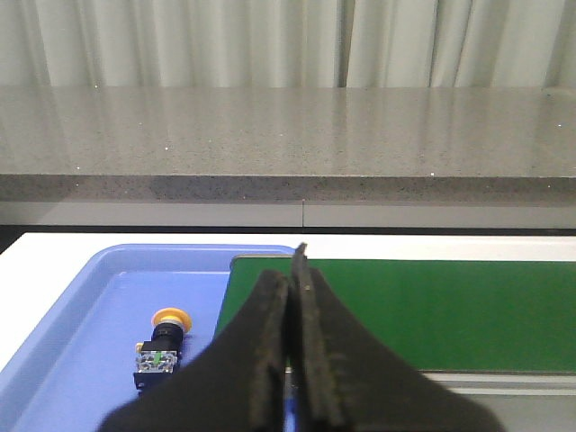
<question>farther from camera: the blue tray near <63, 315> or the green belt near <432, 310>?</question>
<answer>blue tray</answer>
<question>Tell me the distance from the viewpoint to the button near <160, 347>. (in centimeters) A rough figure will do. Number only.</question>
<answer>40</answer>
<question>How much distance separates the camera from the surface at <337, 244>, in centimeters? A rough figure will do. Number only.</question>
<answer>62</answer>
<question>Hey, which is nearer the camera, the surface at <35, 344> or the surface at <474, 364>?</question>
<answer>surface at <474, 364></answer>
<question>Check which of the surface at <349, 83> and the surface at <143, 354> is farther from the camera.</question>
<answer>surface at <349, 83></answer>
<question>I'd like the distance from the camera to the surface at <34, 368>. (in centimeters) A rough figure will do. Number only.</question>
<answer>41</answer>
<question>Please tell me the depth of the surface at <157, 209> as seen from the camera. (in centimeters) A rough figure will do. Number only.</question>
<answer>63</answer>
